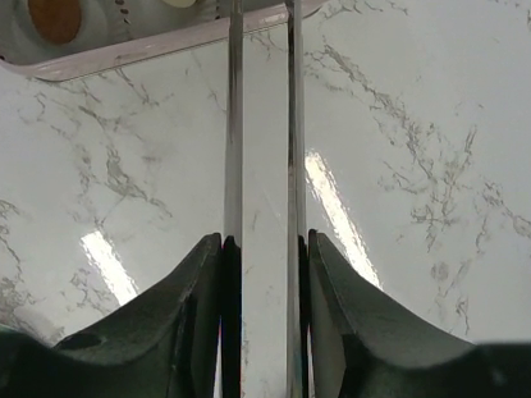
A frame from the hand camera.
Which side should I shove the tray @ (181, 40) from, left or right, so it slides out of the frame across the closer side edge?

right

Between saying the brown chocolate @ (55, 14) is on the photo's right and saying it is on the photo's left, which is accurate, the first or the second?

the second

